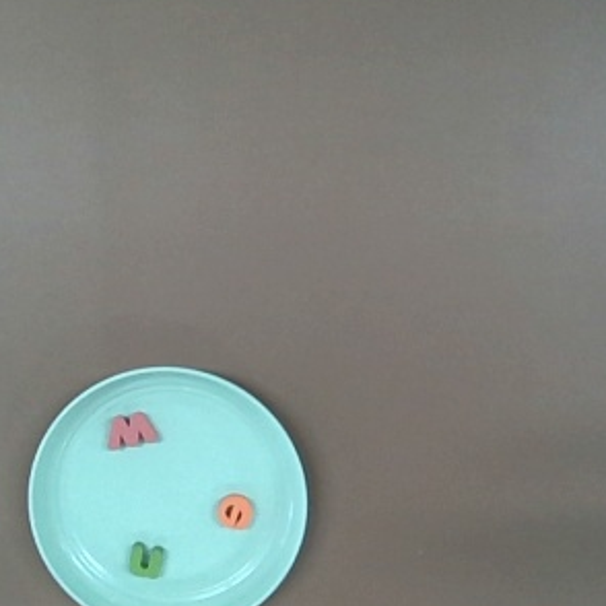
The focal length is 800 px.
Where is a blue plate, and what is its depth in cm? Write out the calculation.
Location: (135, 466)
Opposite edges: (29, 501), (306, 501)
Size in pixels = 306 − 29 = 277 px
True size ≈ 19.7 cm
Distance from the camera = focal length × true size / size in pixels = 800 × 19.7 / 277 = 56.9 cm
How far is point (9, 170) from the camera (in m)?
0.562
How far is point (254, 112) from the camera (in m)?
0.552
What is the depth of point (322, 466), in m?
0.584
